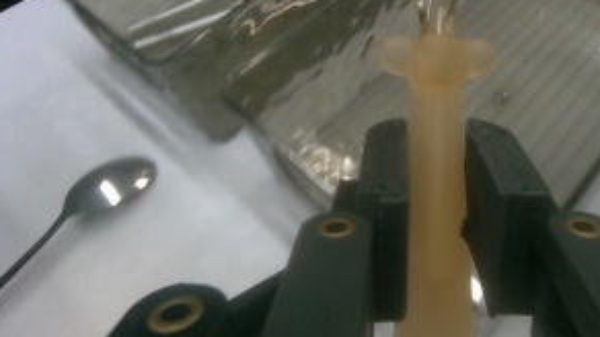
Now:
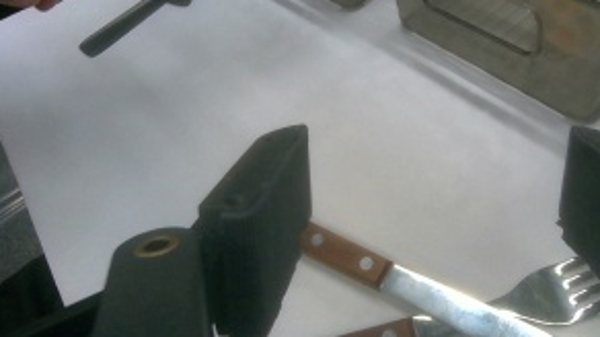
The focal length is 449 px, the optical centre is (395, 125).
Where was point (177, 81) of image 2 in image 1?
out of view
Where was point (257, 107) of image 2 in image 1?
[90, 300]
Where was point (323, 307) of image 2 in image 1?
out of view
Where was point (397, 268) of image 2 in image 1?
out of view
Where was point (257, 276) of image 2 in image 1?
on the gripper
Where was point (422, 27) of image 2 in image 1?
[294, 188]
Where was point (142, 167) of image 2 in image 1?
out of view
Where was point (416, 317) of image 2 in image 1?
out of view
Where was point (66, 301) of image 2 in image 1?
out of view
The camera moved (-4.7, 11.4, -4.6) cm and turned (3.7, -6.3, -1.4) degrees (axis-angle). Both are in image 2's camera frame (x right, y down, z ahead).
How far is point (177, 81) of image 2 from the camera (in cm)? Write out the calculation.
Match in image 1: out of view, so can't triangulate
Estimated depth: about 31.7 cm
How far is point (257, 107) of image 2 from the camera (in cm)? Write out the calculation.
Match in image 1: (90, 300)
Lens distortion: small
Corrected for the turn = (90, 300) rotated by (-3.7, 6.3, 1.4) degrees = (146, 315)
Shift in y = 315 - 107 = 208 px
Pixels from centre = 315 - 125 = 190 px
Depth = (focal length * move down - pixels from centre * move ahead) / shift = (449 * 11.4 - 190 * (-4.6)) / 208 = (5118.6 - (-874)) / 208 = 5992.6 / 208 = 28.8 cm
